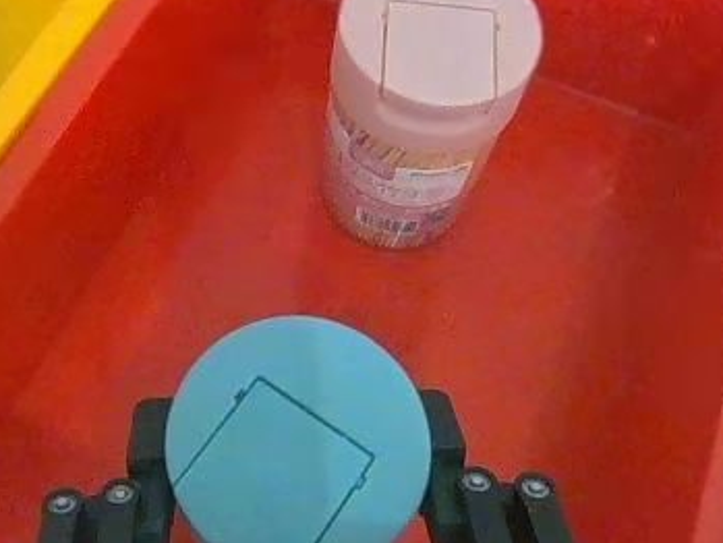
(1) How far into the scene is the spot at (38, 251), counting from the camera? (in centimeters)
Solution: 20.4 cm
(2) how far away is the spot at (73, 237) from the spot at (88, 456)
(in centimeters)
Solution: 6.4 cm
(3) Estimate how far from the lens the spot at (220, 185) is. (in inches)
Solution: 10.6 in
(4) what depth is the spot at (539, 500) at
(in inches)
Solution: 5.7 in
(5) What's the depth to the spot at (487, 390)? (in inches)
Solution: 9.9 in
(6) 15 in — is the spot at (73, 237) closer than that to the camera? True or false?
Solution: true
